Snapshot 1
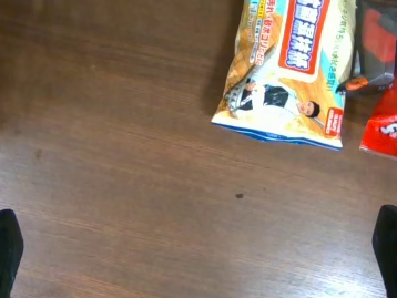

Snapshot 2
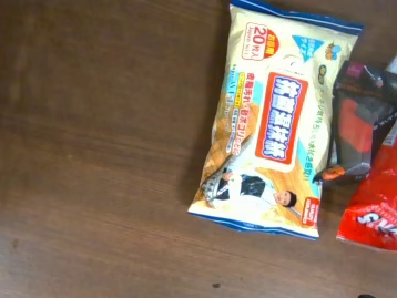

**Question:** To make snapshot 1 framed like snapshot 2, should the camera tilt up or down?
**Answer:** up

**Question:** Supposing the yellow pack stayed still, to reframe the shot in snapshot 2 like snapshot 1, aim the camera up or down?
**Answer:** down

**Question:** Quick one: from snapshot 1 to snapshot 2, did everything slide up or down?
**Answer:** down

